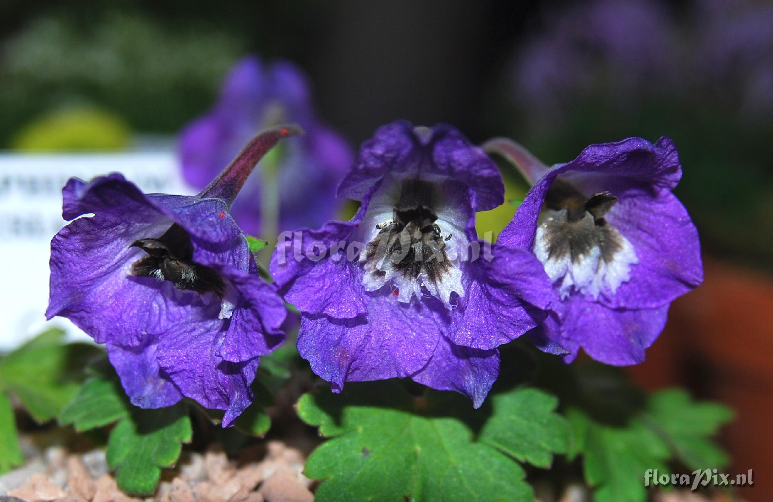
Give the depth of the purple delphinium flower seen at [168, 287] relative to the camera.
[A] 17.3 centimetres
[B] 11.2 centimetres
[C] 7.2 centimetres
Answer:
B
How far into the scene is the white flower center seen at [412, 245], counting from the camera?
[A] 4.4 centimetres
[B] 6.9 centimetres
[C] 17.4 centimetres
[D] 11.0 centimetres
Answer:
D
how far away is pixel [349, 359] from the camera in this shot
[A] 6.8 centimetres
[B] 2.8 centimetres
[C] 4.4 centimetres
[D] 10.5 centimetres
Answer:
D
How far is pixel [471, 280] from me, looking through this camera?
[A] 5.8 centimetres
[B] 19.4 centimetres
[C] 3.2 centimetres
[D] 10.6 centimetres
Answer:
D
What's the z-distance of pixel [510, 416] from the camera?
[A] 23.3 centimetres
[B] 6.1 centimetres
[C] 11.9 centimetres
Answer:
C
